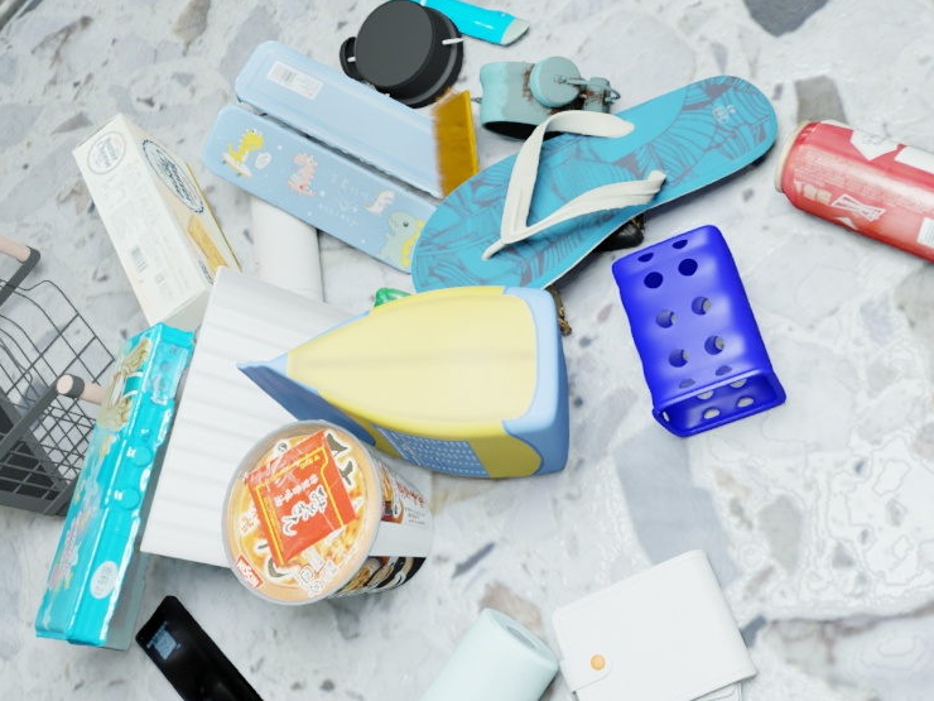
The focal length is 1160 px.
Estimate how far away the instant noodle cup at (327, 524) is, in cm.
82.8
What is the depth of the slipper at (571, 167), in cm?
83.6
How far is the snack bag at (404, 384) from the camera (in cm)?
79.7
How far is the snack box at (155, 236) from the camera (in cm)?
98.5
